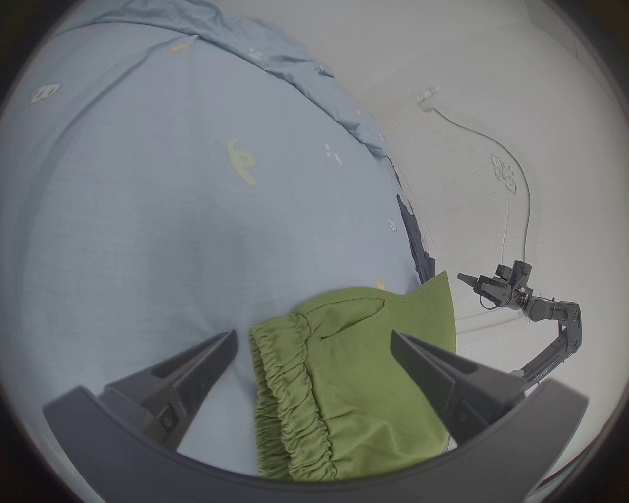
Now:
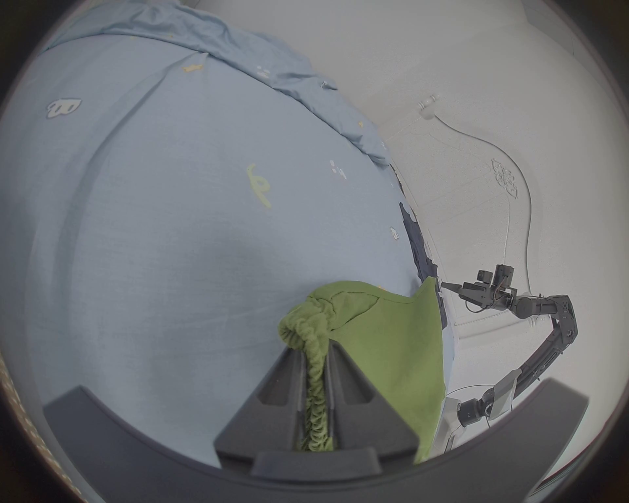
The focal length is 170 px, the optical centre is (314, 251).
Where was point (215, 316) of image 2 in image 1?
[178, 315]
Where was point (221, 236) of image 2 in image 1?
[190, 218]
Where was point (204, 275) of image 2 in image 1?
[166, 265]
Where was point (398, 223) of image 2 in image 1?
[396, 215]
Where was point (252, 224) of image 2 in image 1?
[229, 205]
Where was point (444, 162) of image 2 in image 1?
[442, 155]
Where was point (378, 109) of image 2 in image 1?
[375, 101]
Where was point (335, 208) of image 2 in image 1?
[330, 193]
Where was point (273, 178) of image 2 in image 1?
[258, 156]
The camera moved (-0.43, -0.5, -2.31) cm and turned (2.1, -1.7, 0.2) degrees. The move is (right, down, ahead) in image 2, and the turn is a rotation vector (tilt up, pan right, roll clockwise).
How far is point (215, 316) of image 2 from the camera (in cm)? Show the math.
In image 1: (178, 315)
Lens distortion: too large to triangulate
Depth by eye ≈ 8.8 cm
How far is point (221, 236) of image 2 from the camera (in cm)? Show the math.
In image 1: (190, 218)
Lens distortion: too large to triangulate
Depth by eye ≈ 10.9 cm
